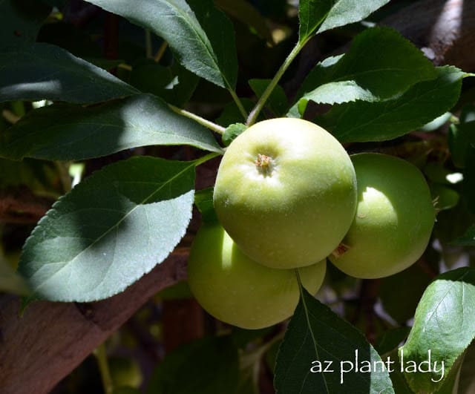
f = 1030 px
Quick one: the green apple at pixel (286,192) or the surface at (221,45), which is farther out from the camera? -> the surface at (221,45)
Give the 3D distance separating the cluster of apples at pixel (301,220) and the green leaf at pixel (110,229). Use cm. Don't use digits. -> eight centimetres
Need depth of the cluster of apples from the camera. Use cm. Don't use digits. -> forty-two centimetres
Report the depth value at the green leaf at pixel (110,229). Use cm. Don't use digits. -> forty-four centimetres
So how far away from us is the surface at (324,203) in this picture, in cm? Don't use digits. -> forty-two centimetres
From the camera, how far is the surface at (252,170), in cm? Don't use digits. -> forty-two centimetres
the depth at the surface at (14,70), in cm? Don't use digits. -> forty-seven centimetres
